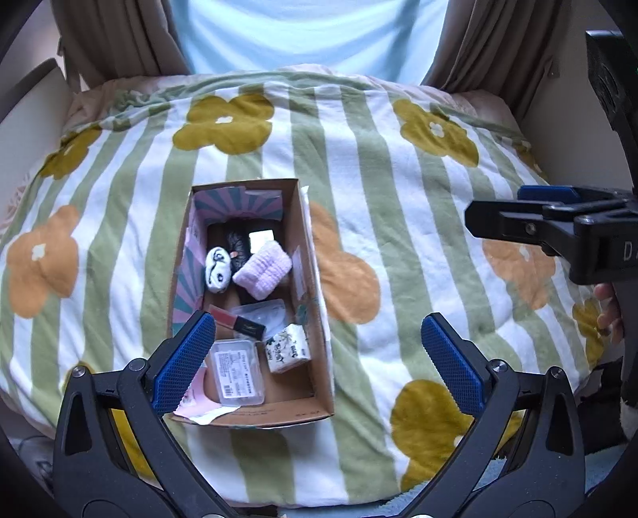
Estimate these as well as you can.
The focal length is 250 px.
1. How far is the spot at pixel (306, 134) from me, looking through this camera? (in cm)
Looks like 52.0 centimetres.
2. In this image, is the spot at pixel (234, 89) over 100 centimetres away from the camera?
nope
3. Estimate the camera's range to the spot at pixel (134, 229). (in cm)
It's roughly 38.7 centimetres from the lens.
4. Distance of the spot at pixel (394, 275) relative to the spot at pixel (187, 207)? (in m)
About 0.359 metres, straight-line.
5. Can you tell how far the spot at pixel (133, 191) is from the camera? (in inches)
Close to 16.4 inches.
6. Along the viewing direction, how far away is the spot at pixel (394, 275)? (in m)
I'd say 0.422 metres.
